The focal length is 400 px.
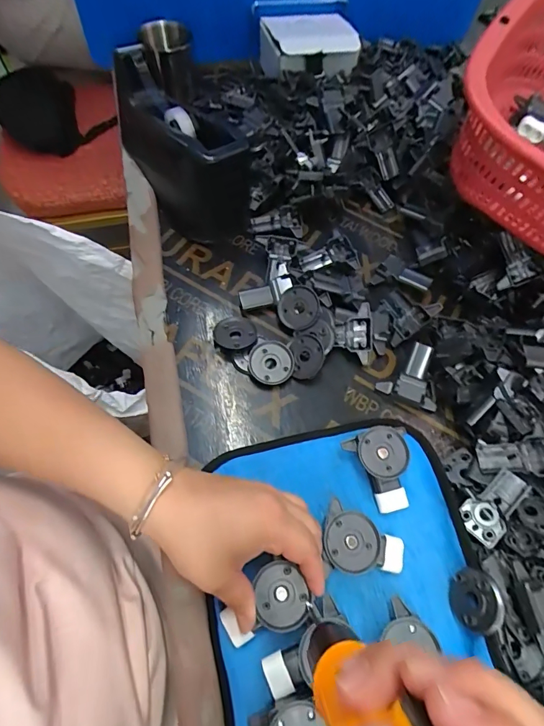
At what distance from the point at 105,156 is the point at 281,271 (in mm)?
722

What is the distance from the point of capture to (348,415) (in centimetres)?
36.9

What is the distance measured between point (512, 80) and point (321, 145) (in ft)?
0.67

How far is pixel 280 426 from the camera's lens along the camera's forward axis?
36.2cm

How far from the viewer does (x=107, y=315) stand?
0.61 meters

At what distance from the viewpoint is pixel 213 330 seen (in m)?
0.40

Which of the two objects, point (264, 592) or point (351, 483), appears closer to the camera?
point (264, 592)

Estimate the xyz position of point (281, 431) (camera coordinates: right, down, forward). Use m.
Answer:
(0.008, 0.062, 0.359)

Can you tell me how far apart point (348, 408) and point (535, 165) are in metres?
0.28

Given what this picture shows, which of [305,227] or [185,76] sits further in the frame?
[185,76]

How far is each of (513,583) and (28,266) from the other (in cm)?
65.1

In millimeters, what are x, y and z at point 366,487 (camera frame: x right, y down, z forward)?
(81, 106, 341)

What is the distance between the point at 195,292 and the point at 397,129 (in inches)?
11.99

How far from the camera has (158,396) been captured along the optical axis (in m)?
0.36

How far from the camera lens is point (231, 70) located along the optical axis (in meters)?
0.59

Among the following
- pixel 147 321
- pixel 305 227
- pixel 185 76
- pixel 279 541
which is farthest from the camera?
pixel 185 76

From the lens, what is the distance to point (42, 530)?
277 millimetres

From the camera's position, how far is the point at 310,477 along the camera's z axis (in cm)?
34.7

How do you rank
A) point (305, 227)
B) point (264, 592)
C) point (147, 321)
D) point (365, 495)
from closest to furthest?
point (264, 592)
point (365, 495)
point (147, 321)
point (305, 227)

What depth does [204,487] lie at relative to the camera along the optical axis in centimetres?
26.3

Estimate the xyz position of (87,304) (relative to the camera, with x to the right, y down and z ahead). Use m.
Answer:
(-0.282, -0.088, 0.606)

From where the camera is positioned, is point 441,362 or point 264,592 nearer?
point 264,592

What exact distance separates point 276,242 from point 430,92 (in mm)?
345
